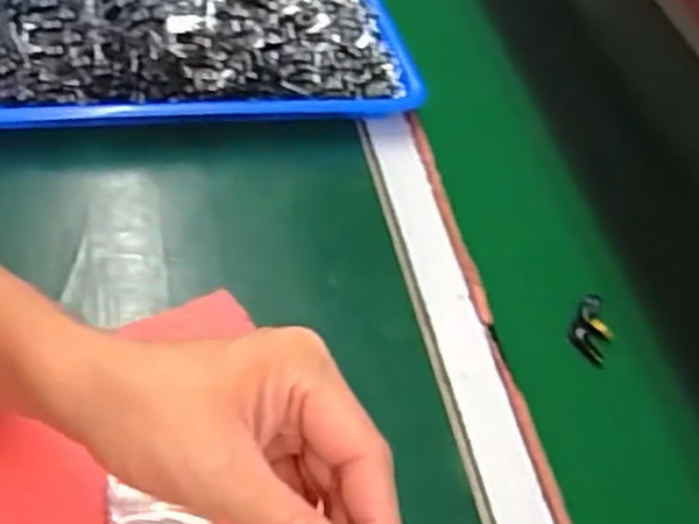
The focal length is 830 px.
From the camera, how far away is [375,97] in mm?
617

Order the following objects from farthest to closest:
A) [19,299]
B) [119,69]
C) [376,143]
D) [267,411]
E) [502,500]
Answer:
[376,143] > [119,69] > [502,500] > [19,299] > [267,411]

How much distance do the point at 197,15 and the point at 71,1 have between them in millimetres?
92

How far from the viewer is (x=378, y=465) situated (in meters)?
0.291

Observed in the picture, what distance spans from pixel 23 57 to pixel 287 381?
36.3cm

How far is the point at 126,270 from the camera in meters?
0.488

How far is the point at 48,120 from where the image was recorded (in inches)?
20.71

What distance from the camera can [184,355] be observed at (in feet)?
0.997

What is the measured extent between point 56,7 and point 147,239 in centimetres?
18.2

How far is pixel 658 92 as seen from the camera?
1842mm

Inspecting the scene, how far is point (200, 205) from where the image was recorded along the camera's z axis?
0.545 metres

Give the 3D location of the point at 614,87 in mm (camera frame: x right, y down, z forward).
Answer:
(609, -410, 2019)

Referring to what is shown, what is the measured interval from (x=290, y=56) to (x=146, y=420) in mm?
360

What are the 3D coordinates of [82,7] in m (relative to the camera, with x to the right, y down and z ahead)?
(-0.184, -0.174, 0.547)

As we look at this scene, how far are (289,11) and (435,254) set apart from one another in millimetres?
195

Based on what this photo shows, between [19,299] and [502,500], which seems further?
[502,500]

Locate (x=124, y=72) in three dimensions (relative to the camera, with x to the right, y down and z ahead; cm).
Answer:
(-15.5, -12.9, 54.8)

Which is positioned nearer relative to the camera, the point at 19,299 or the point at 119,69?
the point at 19,299

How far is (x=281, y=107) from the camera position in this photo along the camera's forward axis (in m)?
0.579

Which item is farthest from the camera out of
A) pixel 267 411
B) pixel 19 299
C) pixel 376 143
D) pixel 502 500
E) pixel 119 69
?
pixel 376 143

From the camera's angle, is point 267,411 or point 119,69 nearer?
point 267,411

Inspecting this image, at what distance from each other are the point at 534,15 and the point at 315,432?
1.932 m

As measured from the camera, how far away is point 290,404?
11.71 inches
